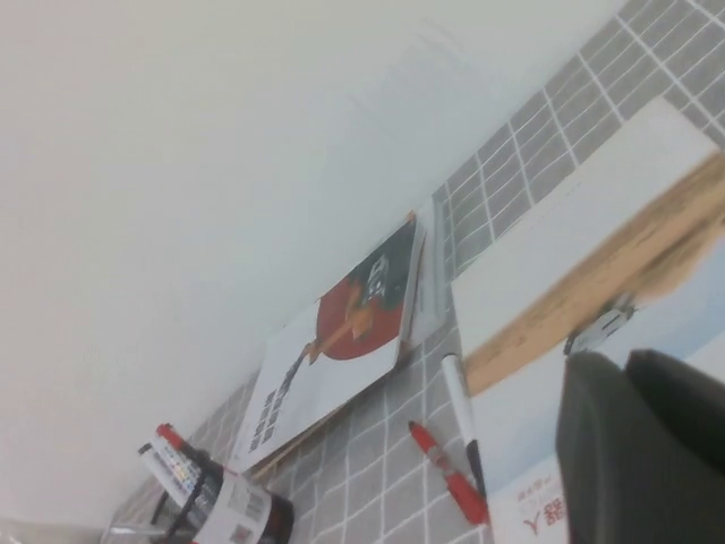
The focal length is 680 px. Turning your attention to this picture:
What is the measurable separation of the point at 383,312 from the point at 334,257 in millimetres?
272

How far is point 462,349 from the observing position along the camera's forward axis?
49.7cm

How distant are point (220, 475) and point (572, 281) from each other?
0.363m

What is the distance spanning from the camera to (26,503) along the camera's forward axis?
4.190 ft

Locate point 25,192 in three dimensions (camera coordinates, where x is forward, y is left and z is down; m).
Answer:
(0.852, 0.405, -0.108)

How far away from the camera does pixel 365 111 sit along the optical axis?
2.531 ft

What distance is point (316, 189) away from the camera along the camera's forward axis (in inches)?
32.93

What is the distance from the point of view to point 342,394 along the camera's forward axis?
0.607 m

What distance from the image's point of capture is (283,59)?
2.418 feet

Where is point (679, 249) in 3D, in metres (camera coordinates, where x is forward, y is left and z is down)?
(0.376, -0.177, -0.016)

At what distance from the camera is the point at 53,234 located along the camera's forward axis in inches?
35.11

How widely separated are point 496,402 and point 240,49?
0.489 meters

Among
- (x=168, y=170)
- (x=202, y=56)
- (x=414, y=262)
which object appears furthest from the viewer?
(x=168, y=170)

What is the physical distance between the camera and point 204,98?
76.7 cm

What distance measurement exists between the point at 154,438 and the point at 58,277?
0.397m

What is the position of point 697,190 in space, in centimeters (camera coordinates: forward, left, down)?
(39.2, -19.5, -5.0)

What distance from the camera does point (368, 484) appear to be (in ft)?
1.820

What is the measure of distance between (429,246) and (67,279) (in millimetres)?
526

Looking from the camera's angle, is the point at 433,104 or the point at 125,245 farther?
the point at 125,245

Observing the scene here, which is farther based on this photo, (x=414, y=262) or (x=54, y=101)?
(x=54, y=101)

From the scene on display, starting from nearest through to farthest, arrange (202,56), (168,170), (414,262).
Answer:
(414,262), (202,56), (168,170)

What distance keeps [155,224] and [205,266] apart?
86mm

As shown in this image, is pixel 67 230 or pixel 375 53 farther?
pixel 67 230
